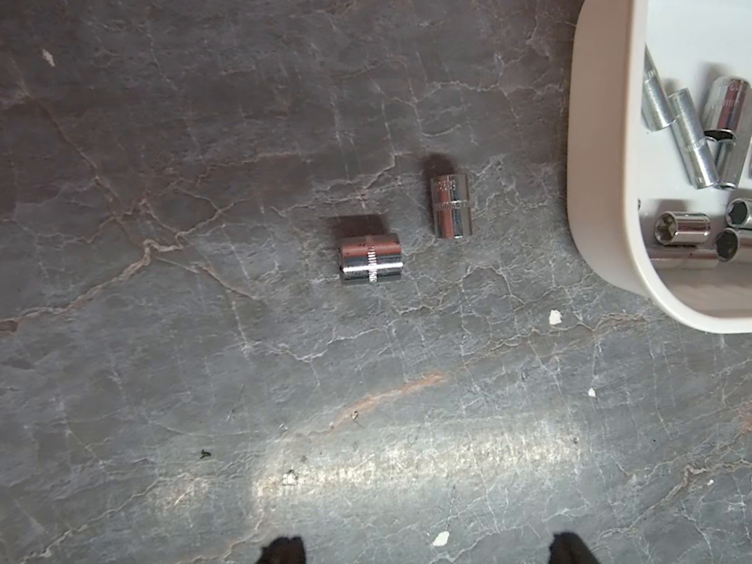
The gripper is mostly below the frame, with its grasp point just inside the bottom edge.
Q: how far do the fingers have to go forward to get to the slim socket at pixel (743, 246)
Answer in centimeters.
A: 16.8
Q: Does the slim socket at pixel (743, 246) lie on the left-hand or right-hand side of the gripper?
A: right
